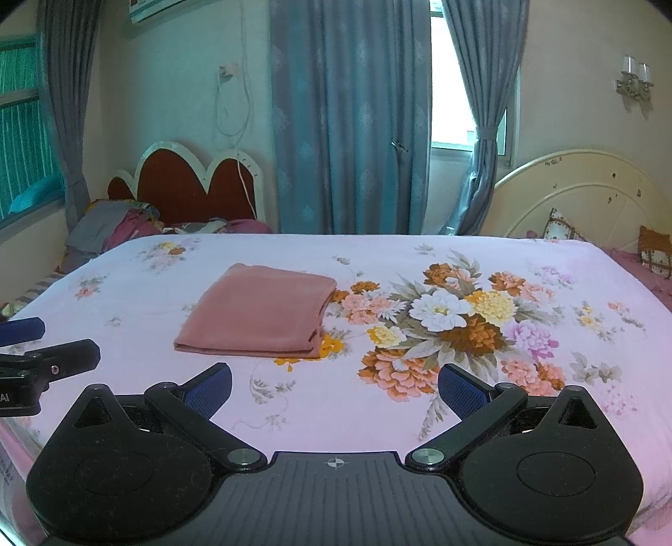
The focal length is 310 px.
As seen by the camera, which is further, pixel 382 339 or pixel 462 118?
pixel 462 118

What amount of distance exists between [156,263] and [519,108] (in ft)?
6.200

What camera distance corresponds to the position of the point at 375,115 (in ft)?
4.736

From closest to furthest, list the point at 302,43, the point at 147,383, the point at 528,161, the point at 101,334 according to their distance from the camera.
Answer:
1. the point at 147,383
2. the point at 101,334
3. the point at 302,43
4. the point at 528,161

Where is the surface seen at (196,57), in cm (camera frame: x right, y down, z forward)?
(-90.0, -151.0, 146.8)

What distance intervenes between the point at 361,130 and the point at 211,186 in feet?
3.321

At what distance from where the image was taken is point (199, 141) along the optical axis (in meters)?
1.755

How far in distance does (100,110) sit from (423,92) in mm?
2427

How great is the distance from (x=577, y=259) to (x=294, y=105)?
1.522 m

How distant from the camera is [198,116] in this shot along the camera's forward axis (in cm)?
167.6

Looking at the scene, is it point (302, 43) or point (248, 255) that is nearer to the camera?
point (248, 255)

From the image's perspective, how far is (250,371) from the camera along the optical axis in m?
0.460

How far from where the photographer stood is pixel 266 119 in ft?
5.381

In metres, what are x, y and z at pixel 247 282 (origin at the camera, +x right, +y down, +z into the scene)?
(-0.192, -0.019, 0.663)

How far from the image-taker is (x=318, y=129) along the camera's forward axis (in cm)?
154.1

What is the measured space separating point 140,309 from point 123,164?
2058 mm

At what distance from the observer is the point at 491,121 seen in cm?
131.7

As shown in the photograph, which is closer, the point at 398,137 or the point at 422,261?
the point at 422,261

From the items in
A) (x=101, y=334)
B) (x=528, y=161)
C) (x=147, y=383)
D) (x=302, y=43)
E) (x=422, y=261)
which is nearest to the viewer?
(x=147, y=383)

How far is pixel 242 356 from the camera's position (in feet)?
1.606

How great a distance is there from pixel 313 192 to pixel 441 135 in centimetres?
78.7

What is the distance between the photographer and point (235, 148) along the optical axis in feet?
5.733

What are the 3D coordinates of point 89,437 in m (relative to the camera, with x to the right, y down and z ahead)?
(-0.054, 0.032, 0.047)
